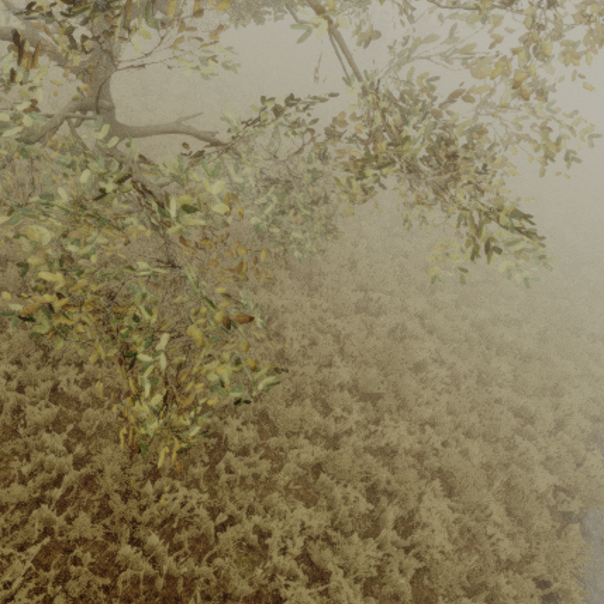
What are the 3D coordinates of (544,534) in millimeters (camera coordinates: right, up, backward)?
(3812, -3605, -7861)

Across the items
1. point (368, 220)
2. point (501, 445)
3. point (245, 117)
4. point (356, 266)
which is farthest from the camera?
point (245, 117)

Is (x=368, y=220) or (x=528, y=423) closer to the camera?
(x=528, y=423)

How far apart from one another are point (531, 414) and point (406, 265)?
14.6ft

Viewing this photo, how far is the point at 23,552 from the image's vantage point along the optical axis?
5.38 m

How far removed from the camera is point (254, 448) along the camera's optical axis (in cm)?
738

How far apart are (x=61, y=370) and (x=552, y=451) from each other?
29.1 ft

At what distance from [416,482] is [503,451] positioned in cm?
227

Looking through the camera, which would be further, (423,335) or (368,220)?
(368,220)

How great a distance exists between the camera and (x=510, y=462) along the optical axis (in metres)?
9.06

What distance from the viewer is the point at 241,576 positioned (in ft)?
20.2

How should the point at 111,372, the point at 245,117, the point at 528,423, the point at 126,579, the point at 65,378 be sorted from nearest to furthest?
1. the point at 126,579
2. the point at 65,378
3. the point at 111,372
4. the point at 528,423
5. the point at 245,117

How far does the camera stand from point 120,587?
5.24 metres

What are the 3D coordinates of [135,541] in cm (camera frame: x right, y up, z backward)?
(-209, -293, -594)

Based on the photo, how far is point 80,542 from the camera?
5706 millimetres

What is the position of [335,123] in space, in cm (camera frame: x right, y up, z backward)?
(43, 232, -558)

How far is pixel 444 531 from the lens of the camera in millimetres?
7343

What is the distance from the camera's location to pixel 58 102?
11.6 m

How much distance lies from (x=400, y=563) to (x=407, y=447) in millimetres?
1707

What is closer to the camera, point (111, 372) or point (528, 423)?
point (111, 372)

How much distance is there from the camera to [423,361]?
10.1 m
